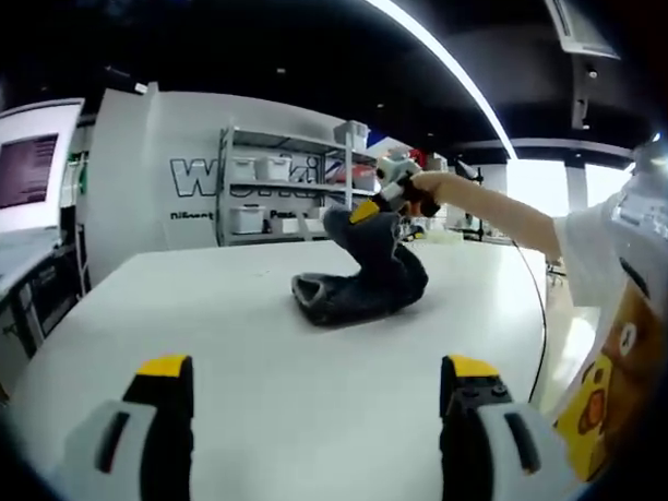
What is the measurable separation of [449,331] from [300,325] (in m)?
0.210

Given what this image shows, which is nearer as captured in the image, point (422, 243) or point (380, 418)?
point (380, 418)

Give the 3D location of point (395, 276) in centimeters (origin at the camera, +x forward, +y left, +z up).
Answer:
(35.7, -9.8, -4.1)

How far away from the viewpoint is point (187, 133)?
6.331 feet

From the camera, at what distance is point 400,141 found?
472.5 cm

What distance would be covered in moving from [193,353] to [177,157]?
2.538 meters

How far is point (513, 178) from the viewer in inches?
173.77

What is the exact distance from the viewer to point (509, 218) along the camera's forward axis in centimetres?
33.3

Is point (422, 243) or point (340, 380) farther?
point (422, 243)

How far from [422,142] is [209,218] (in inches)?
195.87

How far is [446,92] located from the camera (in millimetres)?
3056

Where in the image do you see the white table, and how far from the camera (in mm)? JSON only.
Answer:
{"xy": [257, 353], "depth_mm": 227}

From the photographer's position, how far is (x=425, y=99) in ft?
11.272

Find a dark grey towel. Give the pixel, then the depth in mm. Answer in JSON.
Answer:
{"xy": [360, 281], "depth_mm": 368}

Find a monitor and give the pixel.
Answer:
(22, 173)

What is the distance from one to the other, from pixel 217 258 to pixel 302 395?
2.422 feet

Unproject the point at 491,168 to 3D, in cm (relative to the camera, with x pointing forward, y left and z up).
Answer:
(489.1, -428.5, 224.5)

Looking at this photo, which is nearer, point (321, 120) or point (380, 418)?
point (380, 418)

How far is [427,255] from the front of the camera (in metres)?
0.961

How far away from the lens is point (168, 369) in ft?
0.247
